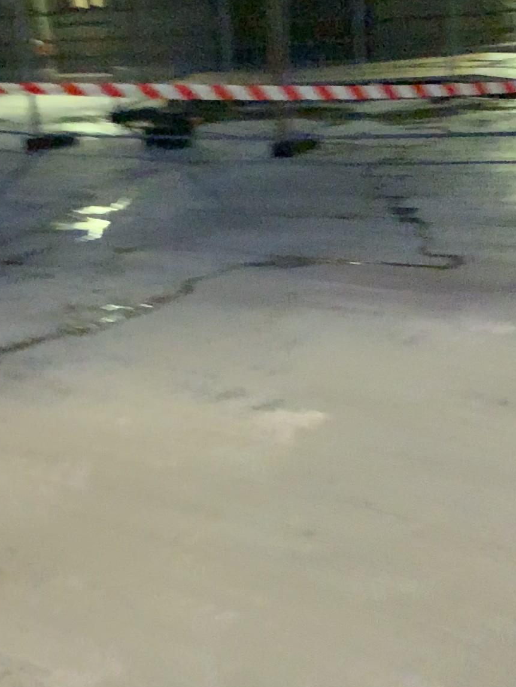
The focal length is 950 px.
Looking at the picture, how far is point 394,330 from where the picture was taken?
14.5 ft

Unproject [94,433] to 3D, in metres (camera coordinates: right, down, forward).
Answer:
(-0.61, 0.34, 3.53)

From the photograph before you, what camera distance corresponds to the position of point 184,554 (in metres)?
2.66

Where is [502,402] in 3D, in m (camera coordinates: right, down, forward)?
(0.91, 0.22, 3.54)

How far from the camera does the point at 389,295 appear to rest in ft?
16.3

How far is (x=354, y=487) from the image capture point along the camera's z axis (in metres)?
2.98

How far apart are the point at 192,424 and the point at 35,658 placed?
1.38 m

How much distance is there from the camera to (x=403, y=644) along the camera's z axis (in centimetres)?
220

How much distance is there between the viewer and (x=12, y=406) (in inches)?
151

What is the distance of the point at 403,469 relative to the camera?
10.1ft

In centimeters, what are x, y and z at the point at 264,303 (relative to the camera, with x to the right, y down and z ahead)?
(3, -21, 498)

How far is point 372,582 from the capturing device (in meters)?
2.46

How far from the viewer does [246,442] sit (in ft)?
11.0
